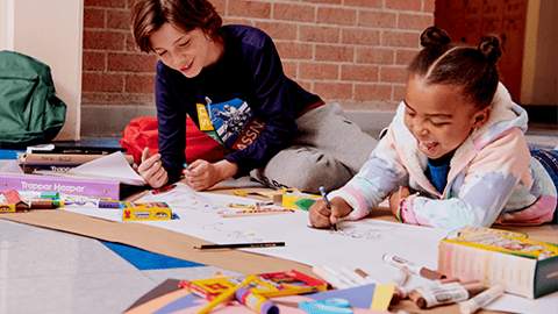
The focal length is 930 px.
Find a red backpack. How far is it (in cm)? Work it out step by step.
Position in the image: (151, 141)
Opposite edges: (122, 134), (224, 149)
Apparent span = √((224 - 122)² + (149 - 134)²) = 103 px
Actual span ≈ 30.9 cm
Distance = focal length × actual span / apparent span = 930 × 30.9 / 103 = 279.0 cm
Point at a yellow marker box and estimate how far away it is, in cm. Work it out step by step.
Position in the image: (145, 211)
Opposite edges: (122, 211), (171, 212)
Apparent span = √((171 - 122)² + (212 - 211)²) = 49 px
Actual span ≈ 10.2 cm
Distance = focal length × actual span / apparent span = 930 × 10.2 / 49 = 193.6 cm
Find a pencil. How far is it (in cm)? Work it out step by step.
Position in the image: (241, 245)
Opposite edges: (194, 247), (284, 243)
Apparent span = √((284 - 194)² + (247 - 243)²) = 90 px
Actual span ≈ 16.8 cm
Distance = focal length × actual span / apparent span = 930 × 16.8 / 90 = 173.6 cm
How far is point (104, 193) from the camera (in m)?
2.118
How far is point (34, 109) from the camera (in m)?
3.263
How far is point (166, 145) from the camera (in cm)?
244.2
